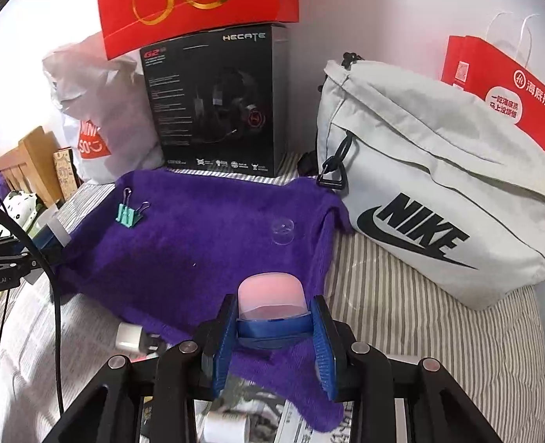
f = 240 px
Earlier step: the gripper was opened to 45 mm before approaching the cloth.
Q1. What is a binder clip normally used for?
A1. A binder clip is normally used to hold sheets of paper together.

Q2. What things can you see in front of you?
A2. I can see a purple cloth, a green binder clip, a clear disc, a pink and blue round object, a black box, a grey Nike bag and some red and white bags.

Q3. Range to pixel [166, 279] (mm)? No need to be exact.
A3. 244 millimetres

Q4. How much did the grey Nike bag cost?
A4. I can't tell what the bag cost from the photo.

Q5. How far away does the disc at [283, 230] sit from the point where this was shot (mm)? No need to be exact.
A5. 266 millimetres

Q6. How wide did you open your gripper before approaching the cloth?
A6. I opened the gripper to 45 mm.

